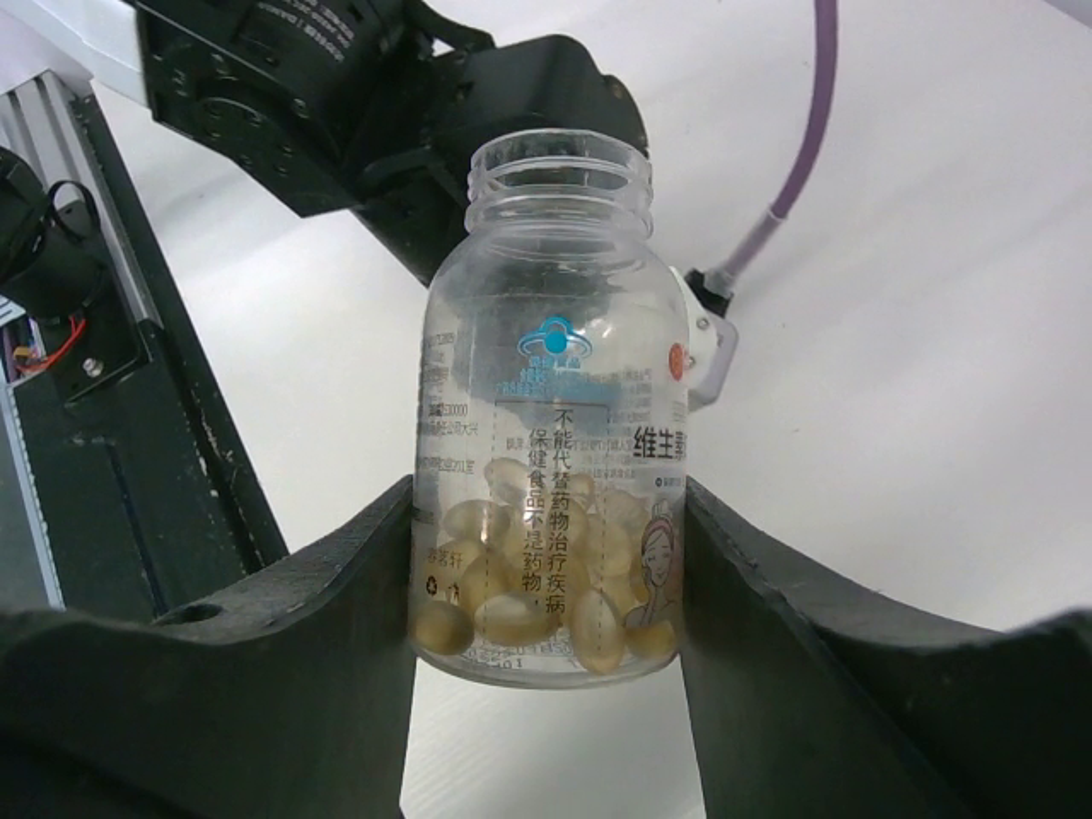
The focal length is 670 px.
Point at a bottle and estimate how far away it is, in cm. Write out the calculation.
Position in the image: (551, 473)
Opposite edges: (542, 687), (560, 129)
Apparent size = sqrt((560 - 542)**2 + (687 - 129)**2) = 558 px
Physical size ~ 9.1 cm
Distance from the camera = focal length * physical size / apparent size = 670 * 9.1 / 558 = 10.9 cm
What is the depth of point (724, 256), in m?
0.472
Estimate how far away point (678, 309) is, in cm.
12.1
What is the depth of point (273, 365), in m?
0.498
